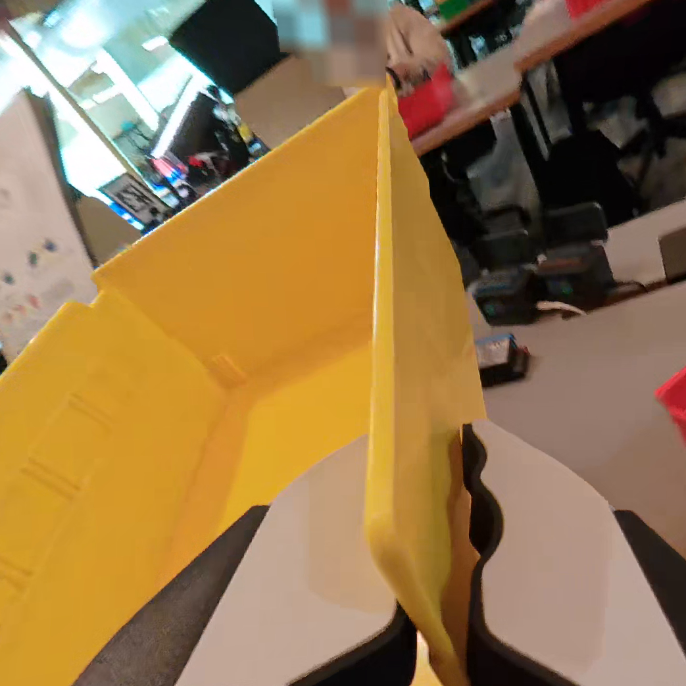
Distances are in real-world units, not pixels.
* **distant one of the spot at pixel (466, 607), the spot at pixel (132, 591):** the spot at pixel (132, 591)
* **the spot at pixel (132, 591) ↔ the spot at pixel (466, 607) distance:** 220 millimeters
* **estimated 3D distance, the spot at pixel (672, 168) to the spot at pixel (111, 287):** 2512 millimeters
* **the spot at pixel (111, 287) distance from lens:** 366 millimeters
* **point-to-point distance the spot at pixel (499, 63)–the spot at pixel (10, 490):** 2170 millimeters
